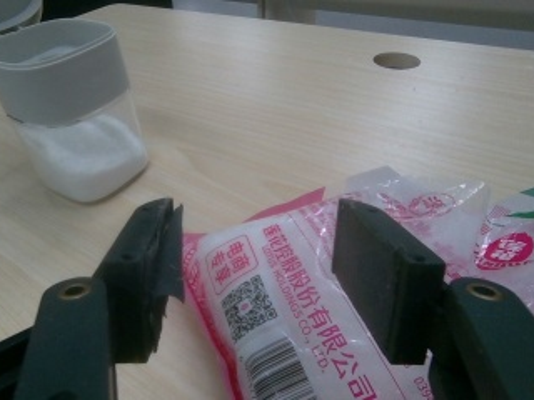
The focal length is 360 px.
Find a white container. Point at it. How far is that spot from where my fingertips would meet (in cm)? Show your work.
Where the fingertips would meet: at (250, 221), depth: about 11.2 cm
White container: at (54, 62), depth: about 19.6 cm
Ahead = object depth - fingertip depth = 19.6 - 11.2 = 8.4 cm
Right of the fingertips: about -10.0 cm
Down from the fingertips: about -8.2 cm
Distance = sqrt(ahead^2 + right^2 + down^2) = sqrt(8.4^2 + (-10.0)^2 + (-8.2)^2) = 15.4 cm
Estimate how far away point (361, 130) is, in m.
0.306
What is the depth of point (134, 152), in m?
0.269
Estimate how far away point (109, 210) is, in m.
0.256
